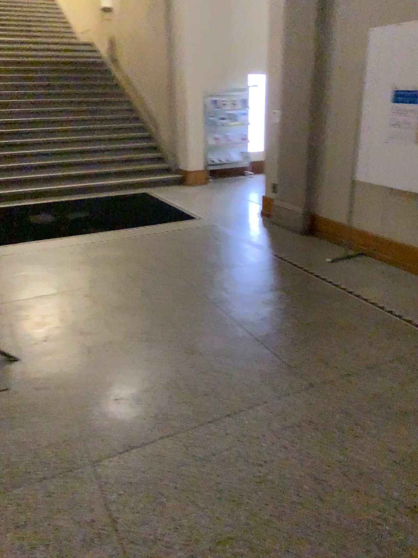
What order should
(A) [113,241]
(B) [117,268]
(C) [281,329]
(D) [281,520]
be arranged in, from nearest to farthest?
1. (D) [281,520]
2. (C) [281,329]
3. (B) [117,268]
4. (A) [113,241]

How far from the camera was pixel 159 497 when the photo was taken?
183 centimetres

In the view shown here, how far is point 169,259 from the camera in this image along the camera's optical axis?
14.6ft

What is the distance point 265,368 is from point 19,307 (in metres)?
1.98

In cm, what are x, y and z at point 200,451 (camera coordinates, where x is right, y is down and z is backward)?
(-4, 80, -206)

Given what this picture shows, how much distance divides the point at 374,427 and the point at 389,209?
2.37 metres

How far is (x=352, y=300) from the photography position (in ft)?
11.5

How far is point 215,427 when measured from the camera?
221 centimetres

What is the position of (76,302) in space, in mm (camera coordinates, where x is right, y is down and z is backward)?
(-1019, 232, -3561)

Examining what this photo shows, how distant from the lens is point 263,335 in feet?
9.94

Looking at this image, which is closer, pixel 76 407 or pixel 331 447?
pixel 331 447

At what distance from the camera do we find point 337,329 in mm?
3086

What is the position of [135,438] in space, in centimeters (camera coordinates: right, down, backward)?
(-34, 77, -215)

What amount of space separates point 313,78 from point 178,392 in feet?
12.1

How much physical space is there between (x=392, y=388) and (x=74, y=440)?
165 cm

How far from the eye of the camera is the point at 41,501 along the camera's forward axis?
1818 millimetres

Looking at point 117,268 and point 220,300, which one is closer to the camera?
point 220,300

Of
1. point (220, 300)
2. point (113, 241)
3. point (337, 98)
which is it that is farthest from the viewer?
point (113, 241)

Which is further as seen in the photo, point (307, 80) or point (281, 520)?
point (307, 80)

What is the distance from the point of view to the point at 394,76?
11.6ft

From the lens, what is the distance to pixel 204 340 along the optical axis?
9.84 ft

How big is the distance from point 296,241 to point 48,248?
263 cm

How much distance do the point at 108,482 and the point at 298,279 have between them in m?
2.49
